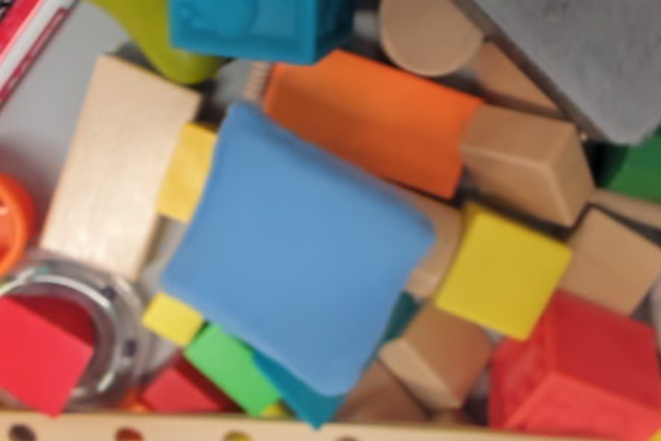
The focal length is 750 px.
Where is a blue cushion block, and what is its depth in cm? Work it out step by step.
Location: (298, 254)
Edges: (239, 337), (342, 161)
Size in the image = √((342 - 239)² + (337 - 161)²) = 204 px
Real size ≈ 7.5 cm
Depth = focal length × real size / size in the image = 750 × 7.5 / 204 = 27.6 cm
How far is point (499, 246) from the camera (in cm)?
31.6
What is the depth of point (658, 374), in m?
0.332
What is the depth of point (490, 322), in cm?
32.4
